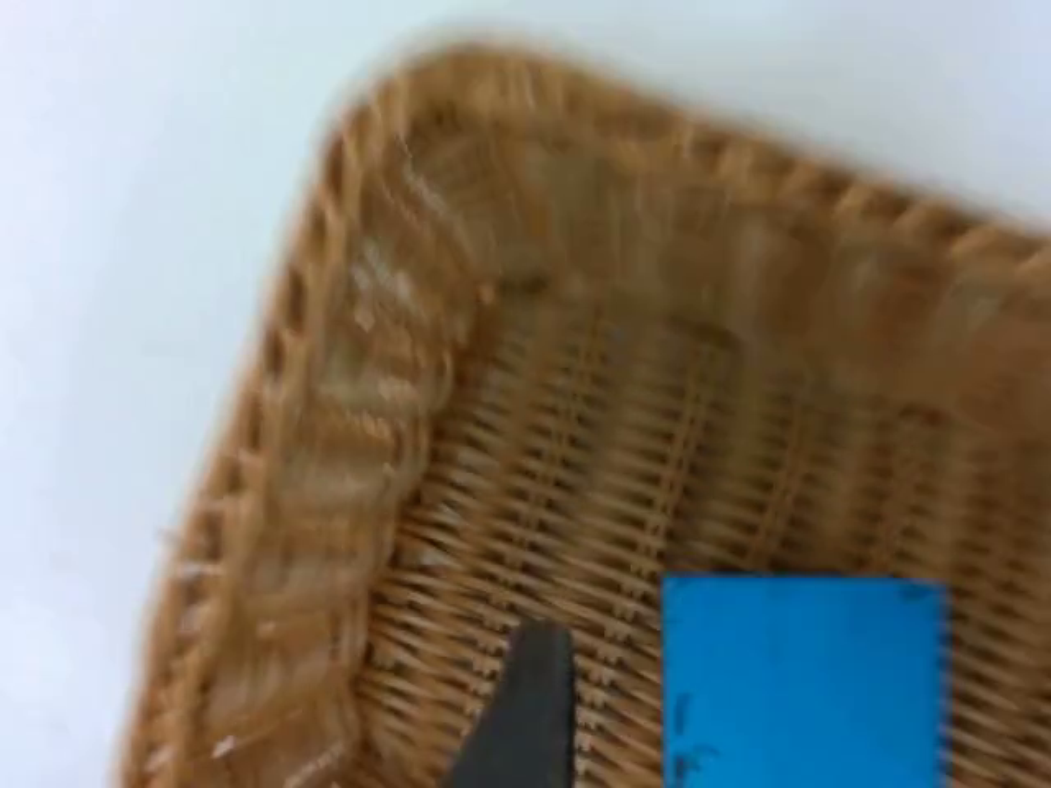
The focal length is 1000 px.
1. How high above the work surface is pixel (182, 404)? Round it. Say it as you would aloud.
zero centimetres
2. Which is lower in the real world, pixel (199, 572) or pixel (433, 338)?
pixel (433, 338)
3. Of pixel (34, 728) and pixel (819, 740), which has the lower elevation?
pixel (34, 728)
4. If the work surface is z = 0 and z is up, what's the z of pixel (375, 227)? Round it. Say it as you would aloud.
six centimetres
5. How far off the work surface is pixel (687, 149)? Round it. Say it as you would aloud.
seven centimetres
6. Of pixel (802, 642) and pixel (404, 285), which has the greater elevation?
pixel (802, 642)
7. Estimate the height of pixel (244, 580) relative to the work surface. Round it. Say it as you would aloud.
six centimetres
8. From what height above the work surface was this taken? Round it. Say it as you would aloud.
twenty-seven centimetres
